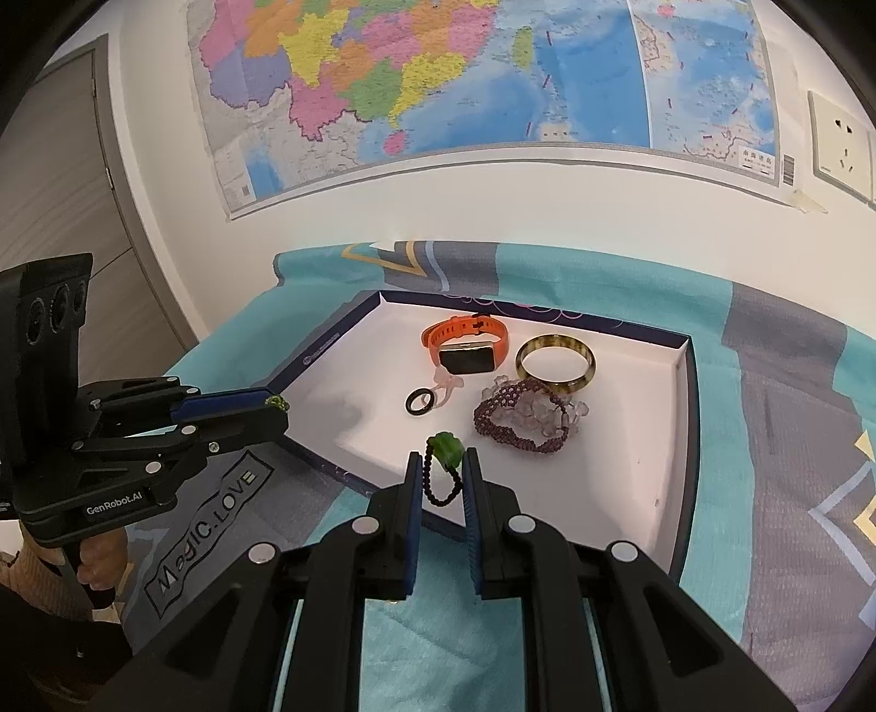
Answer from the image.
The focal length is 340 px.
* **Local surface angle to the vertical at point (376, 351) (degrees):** 89
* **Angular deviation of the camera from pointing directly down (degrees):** 53
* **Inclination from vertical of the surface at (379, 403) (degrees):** 90
